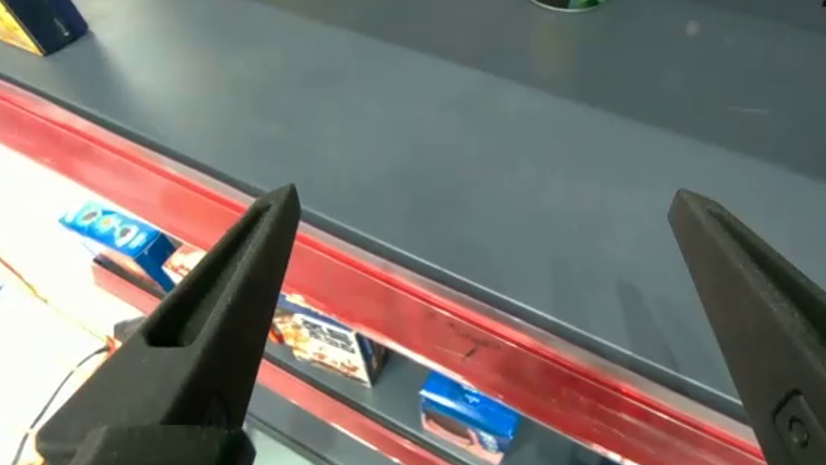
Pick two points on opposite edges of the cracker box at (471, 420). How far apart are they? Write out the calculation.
Actual span ≈ 9.4 cm
Endpoints: (421, 394), (510, 440)
Span in pixels = √((510 - 421)² + (440 - 394)²) = 100 px
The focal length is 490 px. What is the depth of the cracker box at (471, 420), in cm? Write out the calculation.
Depth = focal length × actual span / span in pixels = 490 × 9.4 / 100 = 46.1 cm
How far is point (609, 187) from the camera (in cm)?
23.5
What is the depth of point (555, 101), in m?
0.27
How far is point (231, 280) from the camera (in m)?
0.09
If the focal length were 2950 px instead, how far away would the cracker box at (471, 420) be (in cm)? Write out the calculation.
Depth = focal length × actual span / span in pixels = 2950 × 9.4 / 100 = 277.3 cm
